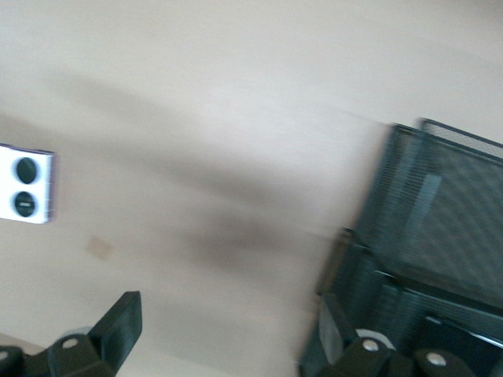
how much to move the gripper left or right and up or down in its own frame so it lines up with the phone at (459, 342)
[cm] 17.5 cm right, 7.0 cm down
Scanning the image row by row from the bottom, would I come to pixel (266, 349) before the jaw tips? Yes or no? yes
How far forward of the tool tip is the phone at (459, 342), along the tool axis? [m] ~0.066 m
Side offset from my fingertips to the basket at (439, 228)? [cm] 23.8 cm right
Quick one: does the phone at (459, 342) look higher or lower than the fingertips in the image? lower
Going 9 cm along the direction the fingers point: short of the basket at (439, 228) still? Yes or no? yes
